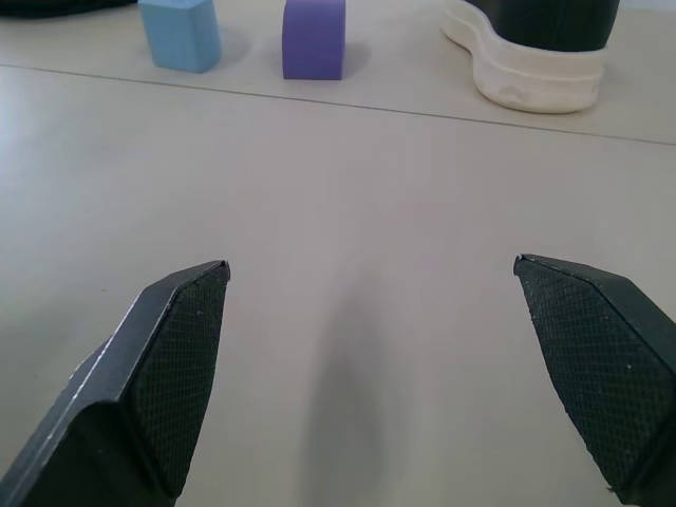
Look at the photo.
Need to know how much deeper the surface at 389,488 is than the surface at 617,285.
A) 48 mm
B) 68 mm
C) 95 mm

A

